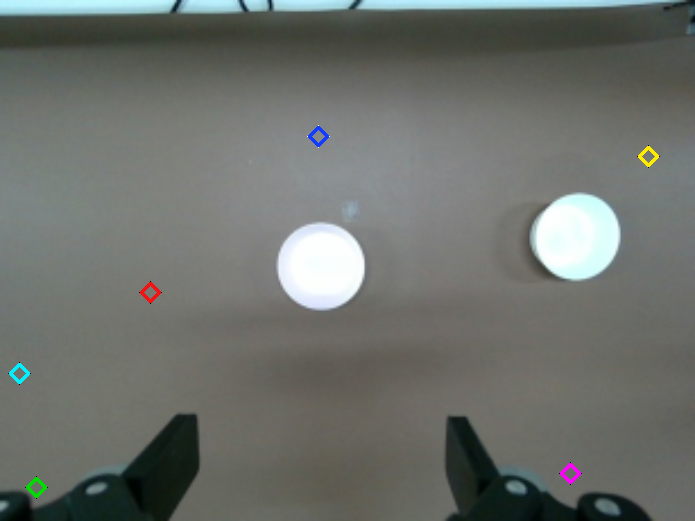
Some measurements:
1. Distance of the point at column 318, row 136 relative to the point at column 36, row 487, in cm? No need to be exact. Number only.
69
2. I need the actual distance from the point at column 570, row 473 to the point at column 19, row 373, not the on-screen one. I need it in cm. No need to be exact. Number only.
86
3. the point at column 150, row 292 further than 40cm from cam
yes
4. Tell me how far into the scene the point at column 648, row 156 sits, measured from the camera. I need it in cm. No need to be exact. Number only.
61
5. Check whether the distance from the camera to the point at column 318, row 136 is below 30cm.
no
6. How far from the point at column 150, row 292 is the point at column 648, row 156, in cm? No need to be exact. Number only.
76
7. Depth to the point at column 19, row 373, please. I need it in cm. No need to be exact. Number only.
63
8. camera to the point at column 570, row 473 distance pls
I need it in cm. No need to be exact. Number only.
65
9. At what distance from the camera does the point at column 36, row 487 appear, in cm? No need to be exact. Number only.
65
